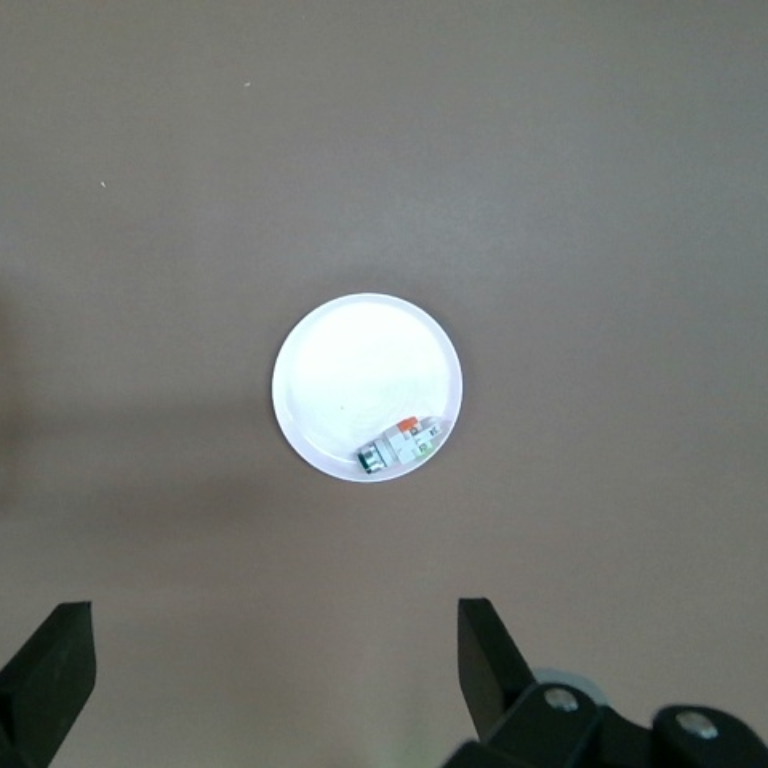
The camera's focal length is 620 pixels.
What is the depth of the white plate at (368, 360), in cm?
61.0
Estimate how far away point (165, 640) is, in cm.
65.5
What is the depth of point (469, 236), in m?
0.603
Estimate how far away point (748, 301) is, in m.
0.610
